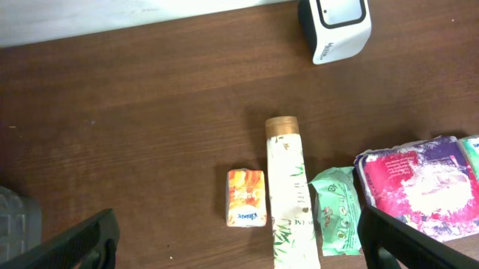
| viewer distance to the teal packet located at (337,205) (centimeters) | 31.2 |
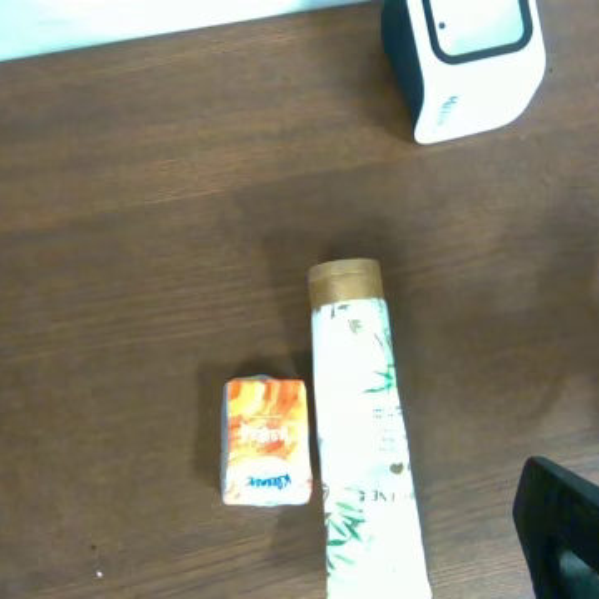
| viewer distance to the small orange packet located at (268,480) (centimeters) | 33.3 |
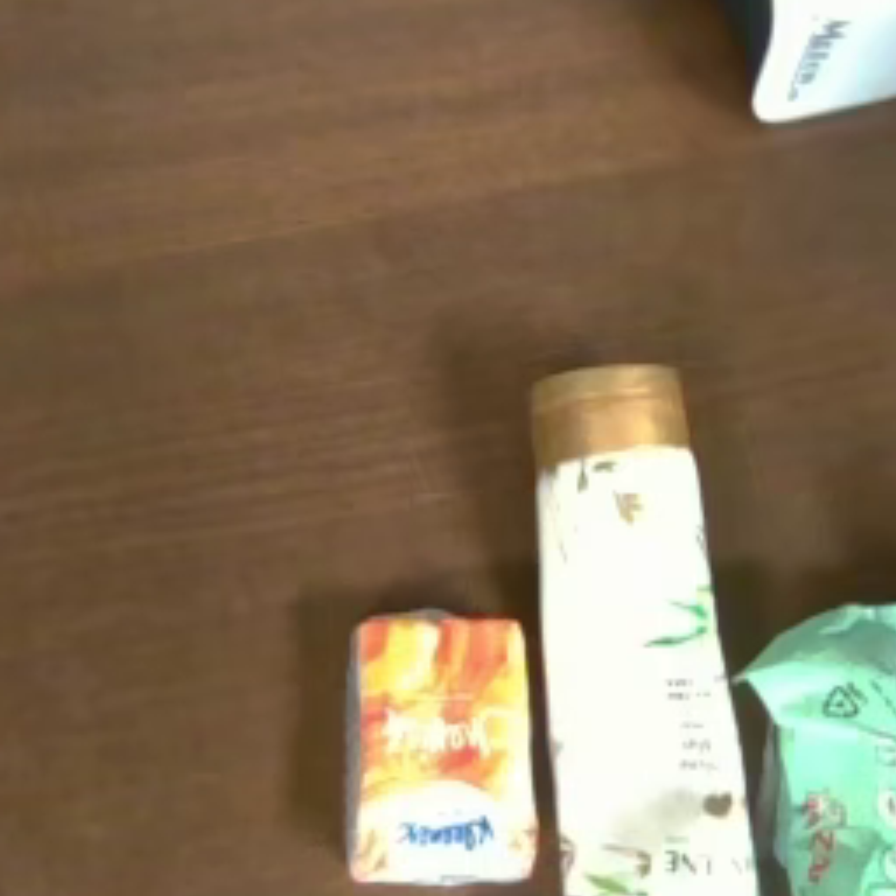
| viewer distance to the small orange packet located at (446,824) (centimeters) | 33.2 |
